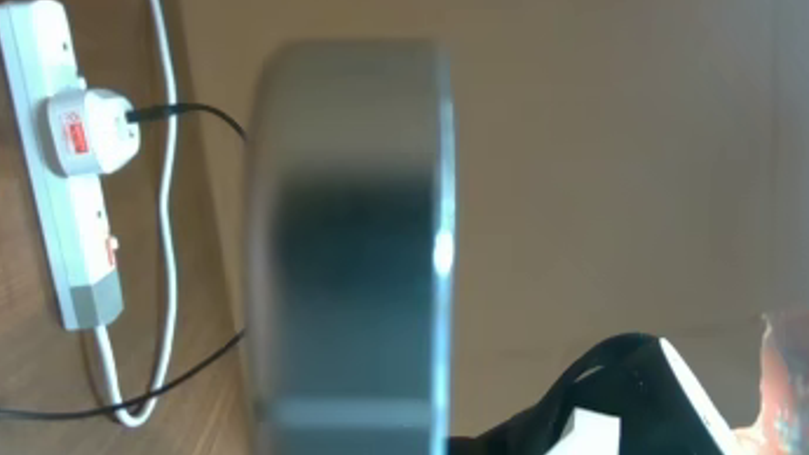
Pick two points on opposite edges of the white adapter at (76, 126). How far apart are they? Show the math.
Real size ≈ 19.8 cm
Edges: (48, 1), (119, 311)
Size in pixels = sqrt((119 - 48)^2 + (311 - 1)^2) = 318 px
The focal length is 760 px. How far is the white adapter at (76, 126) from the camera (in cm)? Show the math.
Distance from the camera = focal length * real size / size in pixels = 760 * 19.8 / 318 = 47.3 cm
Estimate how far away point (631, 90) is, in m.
0.824
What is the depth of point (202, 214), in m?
0.825
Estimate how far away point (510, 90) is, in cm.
82.3
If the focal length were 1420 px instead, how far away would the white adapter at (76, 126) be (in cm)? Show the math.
Distance from the camera = focal length * real size / size in pixels = 1420 * 19.8 / 318 = 88.4 cm
